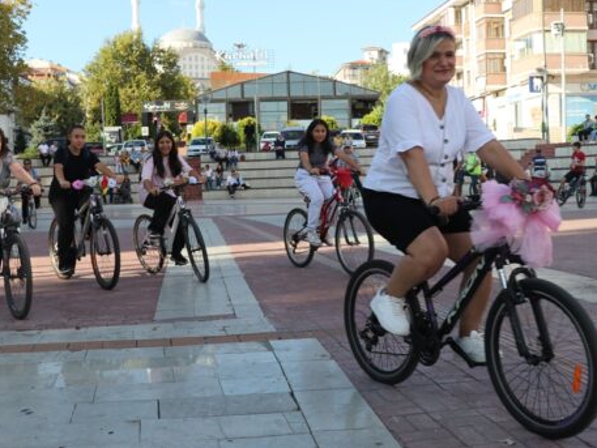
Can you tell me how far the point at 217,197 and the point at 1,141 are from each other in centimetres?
2966

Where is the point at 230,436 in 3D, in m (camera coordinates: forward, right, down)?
(3.58, -0.29, 0.90)

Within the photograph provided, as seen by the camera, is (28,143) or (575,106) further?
(28,143)

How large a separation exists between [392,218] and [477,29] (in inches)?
2531

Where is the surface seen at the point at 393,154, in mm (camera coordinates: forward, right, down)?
(3931, 438, -319)

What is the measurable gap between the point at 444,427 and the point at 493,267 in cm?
73

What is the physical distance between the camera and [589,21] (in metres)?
56.6

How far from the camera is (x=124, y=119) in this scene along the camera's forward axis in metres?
54.5

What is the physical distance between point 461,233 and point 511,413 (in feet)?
2.87

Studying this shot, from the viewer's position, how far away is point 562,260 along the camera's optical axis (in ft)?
32.1

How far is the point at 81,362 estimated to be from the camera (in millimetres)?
5036

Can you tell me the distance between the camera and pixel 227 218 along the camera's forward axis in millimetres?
20718

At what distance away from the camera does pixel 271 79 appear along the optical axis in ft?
211

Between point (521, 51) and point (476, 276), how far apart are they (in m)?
57.6

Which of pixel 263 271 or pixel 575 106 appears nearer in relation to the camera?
pixel 263 271

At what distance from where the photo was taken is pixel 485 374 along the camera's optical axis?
4.55 metres

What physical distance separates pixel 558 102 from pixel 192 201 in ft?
101

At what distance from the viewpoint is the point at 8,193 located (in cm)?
730

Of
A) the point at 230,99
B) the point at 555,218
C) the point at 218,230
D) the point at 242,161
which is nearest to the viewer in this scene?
the point at 555,218

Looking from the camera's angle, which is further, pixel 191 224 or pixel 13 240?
pixel 191 224

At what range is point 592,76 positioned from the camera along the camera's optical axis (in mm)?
56119

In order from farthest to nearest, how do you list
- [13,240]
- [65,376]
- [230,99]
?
[230,99], [13,240], [65,376]

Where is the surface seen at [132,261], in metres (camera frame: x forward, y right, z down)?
(10.99, -2.17, 0.50)
